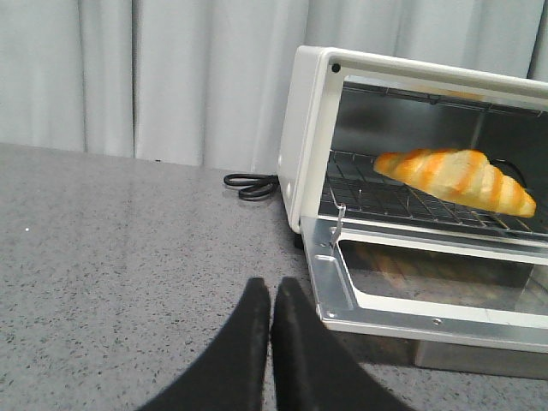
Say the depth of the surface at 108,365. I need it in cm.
26.2 cm.
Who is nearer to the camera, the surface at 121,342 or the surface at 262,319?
The surface at 262,319.
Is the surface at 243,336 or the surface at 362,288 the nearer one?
The surface at 243,336.
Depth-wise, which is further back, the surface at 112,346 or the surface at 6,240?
The surface at 6,240.
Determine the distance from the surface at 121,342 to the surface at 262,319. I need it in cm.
23.0 cm.
